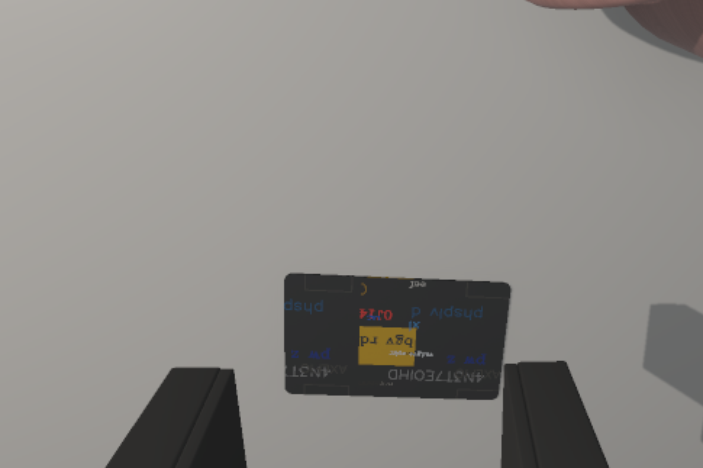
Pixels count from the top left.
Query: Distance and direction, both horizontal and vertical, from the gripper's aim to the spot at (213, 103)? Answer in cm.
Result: left by 6.5 cm, then up by 1.6 cm
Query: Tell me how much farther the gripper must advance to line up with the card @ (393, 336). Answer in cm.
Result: 13.9 cm
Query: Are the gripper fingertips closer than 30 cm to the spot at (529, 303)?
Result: yes
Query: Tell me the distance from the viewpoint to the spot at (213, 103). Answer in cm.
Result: 23.3 cm
